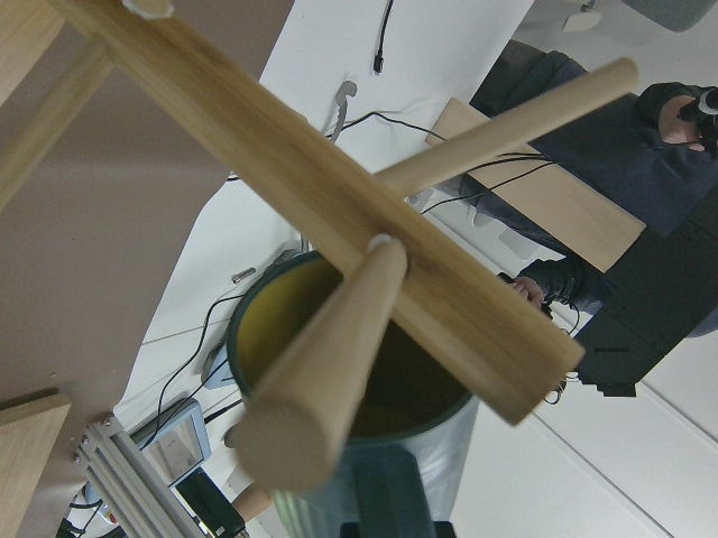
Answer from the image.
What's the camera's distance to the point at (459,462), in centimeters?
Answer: 14.5 centimeters.
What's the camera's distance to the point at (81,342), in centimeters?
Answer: 45.8 centimeters.
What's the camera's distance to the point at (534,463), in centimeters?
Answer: 231.8 centimeters.
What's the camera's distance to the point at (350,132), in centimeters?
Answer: 76.4 centimeters.
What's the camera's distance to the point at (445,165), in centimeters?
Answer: 14.0 centimeters.
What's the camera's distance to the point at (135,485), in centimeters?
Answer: 52.5 centimeters.
